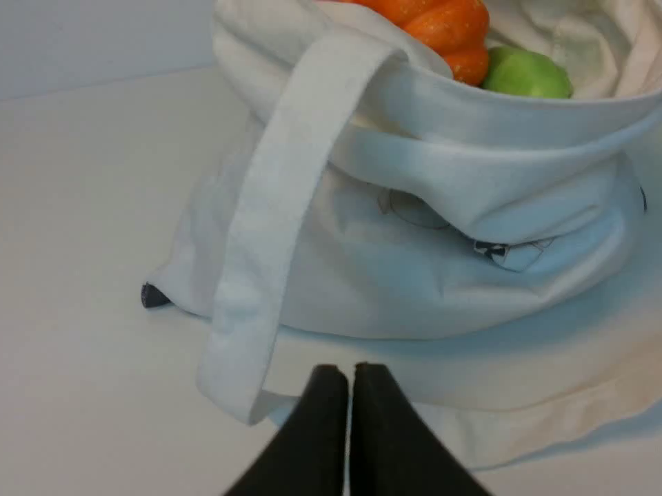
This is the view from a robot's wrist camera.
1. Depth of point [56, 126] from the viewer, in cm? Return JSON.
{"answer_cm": 49.6}
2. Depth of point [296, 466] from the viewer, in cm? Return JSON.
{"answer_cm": 8.0}
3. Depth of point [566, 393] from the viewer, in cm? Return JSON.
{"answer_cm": 26.2}
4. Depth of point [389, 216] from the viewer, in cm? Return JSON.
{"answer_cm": 25.6}
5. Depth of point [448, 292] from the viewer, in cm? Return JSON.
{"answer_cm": 25.1}
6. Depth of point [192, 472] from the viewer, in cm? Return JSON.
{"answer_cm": 25.9}
